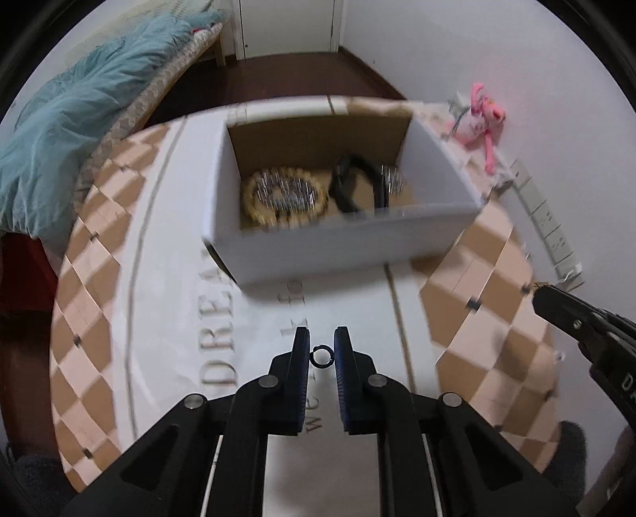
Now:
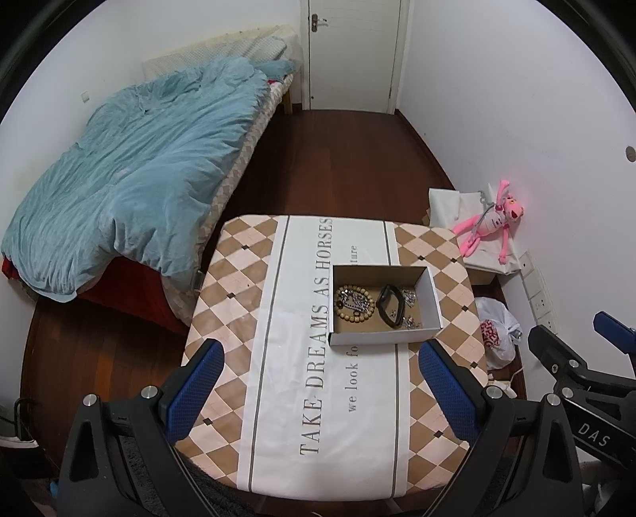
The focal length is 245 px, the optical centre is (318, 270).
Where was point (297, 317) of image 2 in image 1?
[181, 245]
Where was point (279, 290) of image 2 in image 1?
[157, 210]
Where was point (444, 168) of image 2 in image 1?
[400, 91]
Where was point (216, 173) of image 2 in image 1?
[105, 101]
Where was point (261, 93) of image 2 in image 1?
[180, 34]
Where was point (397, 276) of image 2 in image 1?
[361, 143]
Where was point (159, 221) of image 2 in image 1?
[25, 166]
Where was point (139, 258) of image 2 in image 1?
[11, 225]
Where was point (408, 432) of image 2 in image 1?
hidden
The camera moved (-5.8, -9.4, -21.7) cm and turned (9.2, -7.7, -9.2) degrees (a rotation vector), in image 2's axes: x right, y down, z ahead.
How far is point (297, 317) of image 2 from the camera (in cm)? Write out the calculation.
Same point in image 1: (181, 245)
Lens distortion: too large to triangulate
Depth by eye ≈ 43.1 cm
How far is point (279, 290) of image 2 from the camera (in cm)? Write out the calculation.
Same point in image 1: (157, 210)
Lens distortion: too large to triangulate
Depth by eye ≈ 46.0 cm
